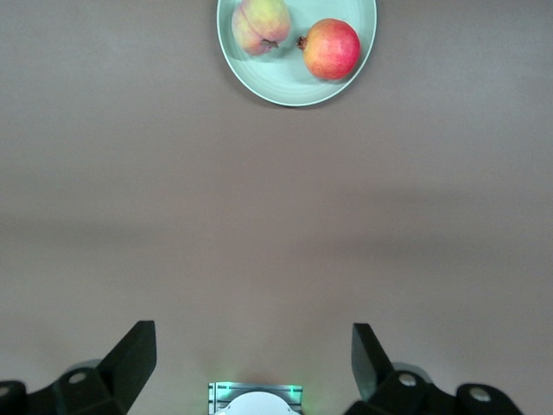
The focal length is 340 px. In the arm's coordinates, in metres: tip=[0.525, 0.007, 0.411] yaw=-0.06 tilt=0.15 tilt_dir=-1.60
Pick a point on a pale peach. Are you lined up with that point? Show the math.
Pale peach: pixel (261, 22)
Spot straight below the gripper: (268, 180)
Offset right in the image ≈ -0.005 m
Offset up in the image ≈ 0.219 m
Image right, in the arm's axes = (cos(yaw), sin(yaw)) = (cos(-0.06), sin(-0.06)) = (0.998, -0.060)
Image up, in the arm's axes = (-sin(yaw), cos(yaw)) = (0.060, 0.998)
Move = offset right · image right + offset up · image up = -0.005 · (0.998, -0.060) + 0.219 · (0.060, 0.998) = (0.008, 0.219) m
New position = tip + move = (0.525, 0.007) + (0.008, 0.219) = (0.533, 0.226) m
Distance to move = √(0.008² + 0.219²) = 0.219 m
Lined up (within 0.02 m)? 0.219 ≥ 0.02, so no
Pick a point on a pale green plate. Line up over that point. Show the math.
Pale green plate: pixel (285, 86)
Spot straight below the gripper: (268, 180)
Offset right in the image ≈ 0.028 m
Offset up in the image ≈ 0.145 m
Image right, in the arm's axes = (cos(yaw), sin(yaw)) = (cos(-0.06), sin(-0.06)) = (0.998, -0.060)
Image up, in the arm's axes = (-sin(yaw), cos(yaw)) = (0.060, 0.998)
Move = offset right · image right + offset up · image up = 0.028 · (0.998, -0.060) + 0.145 · (0.060, 0.998) = (0.037, 0.143) m
New position = tip + move = (0.525, 0.007) + (0.037, 0.143) = (0.562, 0.150) m
Distance to move = √(0.037² + 0.143²) = 0.148 m
Already lined up (within 0.02 m)? 0.148 ≥ 0.02, so no
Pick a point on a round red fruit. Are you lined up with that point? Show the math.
Round red fruit: pixel (333, 48)
Spot straight below the gripper: (268, 180)
Offset right in the image ≈ 0.087 m
Offset up in the image ≈ 0.186 m
Image right, in the arm's axes = (cos(yaw), sin(yaw)) = (cos(-0.06), sin(-0.06)) = (0.998, -0.060)
Image up, in the arm's axes = (-sin(yaw), cos(yaw)) = (0.060, 0.998)
Move = offset right · image right + offset up · image up = 0.087 · (0.998, -0.060) + 0.186 · (0.060, 0.998) = (0.098, 0.180) m
New position = tip + move = (0.525, 0.007) + (0.098, 0.180) = (0.623, 0.187) m
Distance to move = √(0.098² + 0.180²) = 0.205 m
Lined up (within 0.02 m)? 0.205 ≥ 0.02, so no
